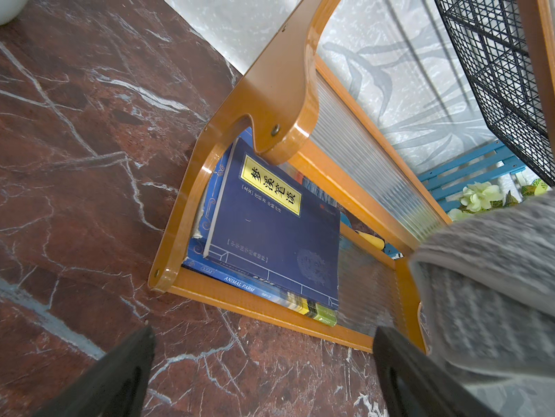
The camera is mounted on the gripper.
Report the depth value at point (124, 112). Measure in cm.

23.1 centimetres.

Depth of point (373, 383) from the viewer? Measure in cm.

36.0 centimetres.

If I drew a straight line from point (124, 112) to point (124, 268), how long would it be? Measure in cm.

15.1 centimetres.

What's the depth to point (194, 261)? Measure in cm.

19.3 centimetres.

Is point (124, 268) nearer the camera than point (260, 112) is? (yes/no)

No.

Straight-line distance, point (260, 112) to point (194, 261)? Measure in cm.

12.4 centimetres.

